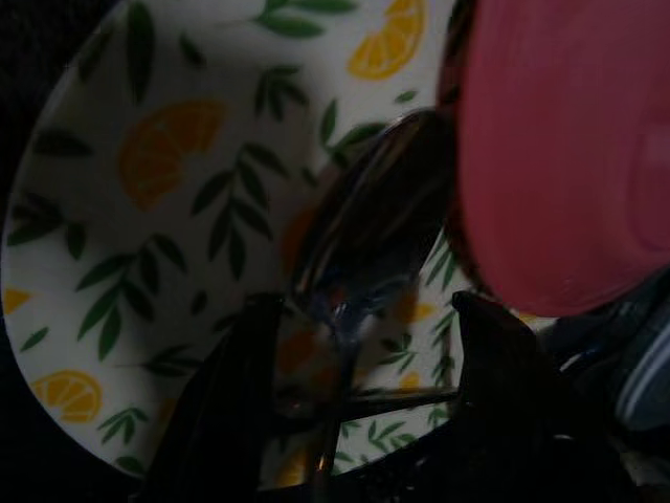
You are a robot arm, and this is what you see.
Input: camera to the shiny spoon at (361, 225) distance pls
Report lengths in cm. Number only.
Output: 10.8
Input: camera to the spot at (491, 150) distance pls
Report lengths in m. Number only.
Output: 0.112
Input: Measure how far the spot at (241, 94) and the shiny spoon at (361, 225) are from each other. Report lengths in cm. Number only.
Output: 4.3
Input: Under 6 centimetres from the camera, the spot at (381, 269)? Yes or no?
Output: no
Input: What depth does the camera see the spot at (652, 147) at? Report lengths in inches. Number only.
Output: 5.3
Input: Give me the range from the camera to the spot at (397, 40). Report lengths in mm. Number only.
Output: 95
